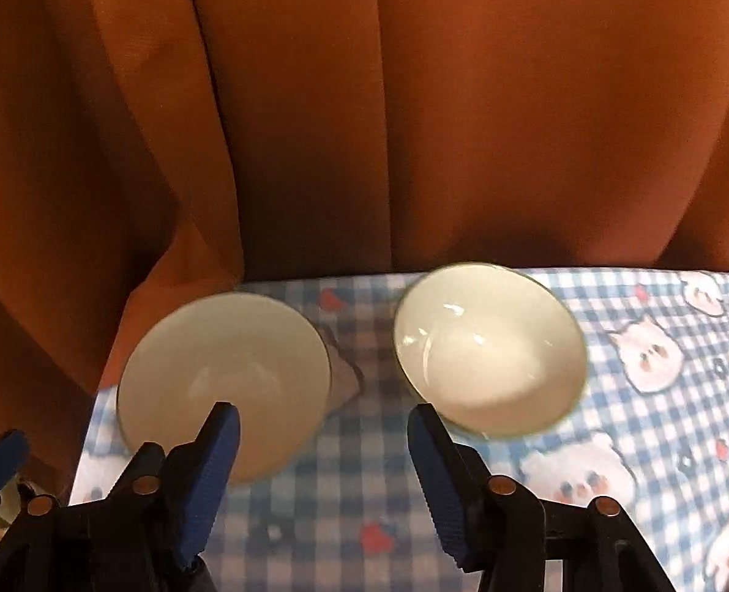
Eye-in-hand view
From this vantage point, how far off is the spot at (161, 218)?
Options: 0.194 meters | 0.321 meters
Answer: 0.321 meters
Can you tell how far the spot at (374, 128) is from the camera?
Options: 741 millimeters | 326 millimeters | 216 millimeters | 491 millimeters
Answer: 216 millimeters
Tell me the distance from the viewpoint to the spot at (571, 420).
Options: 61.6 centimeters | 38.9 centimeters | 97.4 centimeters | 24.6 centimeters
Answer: 24.6 centimeters
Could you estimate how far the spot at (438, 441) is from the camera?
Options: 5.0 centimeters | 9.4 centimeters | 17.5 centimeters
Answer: 9.4 centimeters
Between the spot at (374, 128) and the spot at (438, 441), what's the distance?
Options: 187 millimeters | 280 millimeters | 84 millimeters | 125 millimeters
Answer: 187 millimeters
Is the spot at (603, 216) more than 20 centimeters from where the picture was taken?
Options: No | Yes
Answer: Yes
